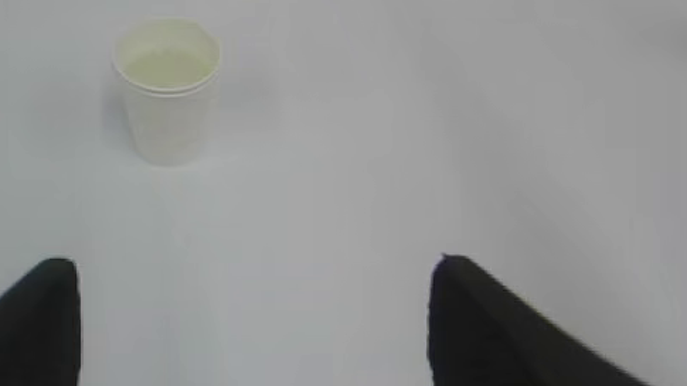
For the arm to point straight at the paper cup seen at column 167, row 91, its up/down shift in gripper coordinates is 5.8cm down.
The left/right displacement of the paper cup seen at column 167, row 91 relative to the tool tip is 4.9cm to the left.
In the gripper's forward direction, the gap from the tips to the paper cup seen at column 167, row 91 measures 29.8cm.
